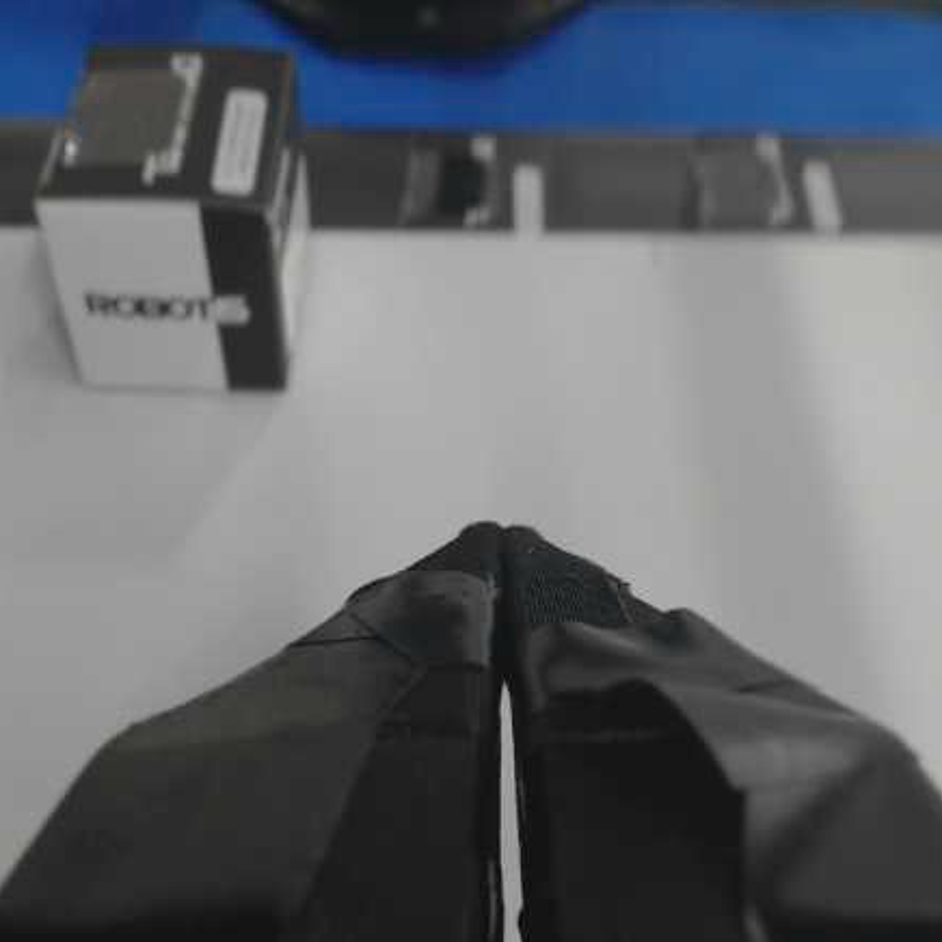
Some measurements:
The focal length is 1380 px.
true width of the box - 5.1 centimeters
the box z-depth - 27.9 centimeters
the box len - 7.7 centimeters
